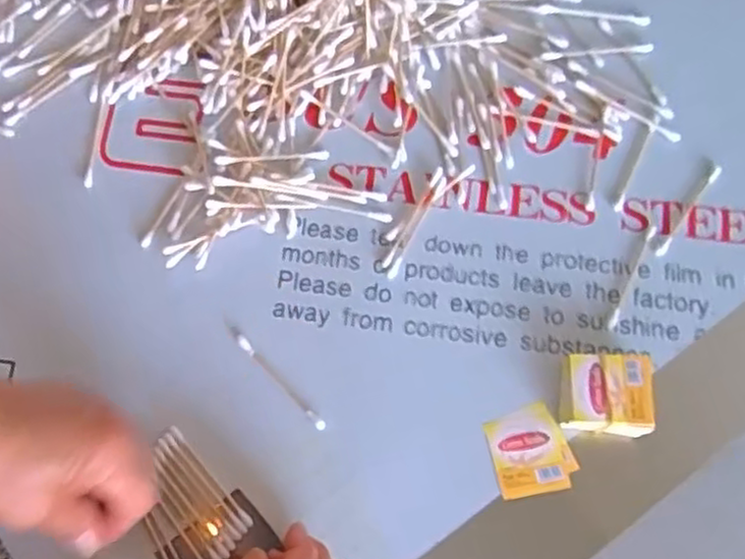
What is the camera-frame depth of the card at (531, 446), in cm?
42.5
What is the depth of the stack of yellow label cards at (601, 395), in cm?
42.1
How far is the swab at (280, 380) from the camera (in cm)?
43.6
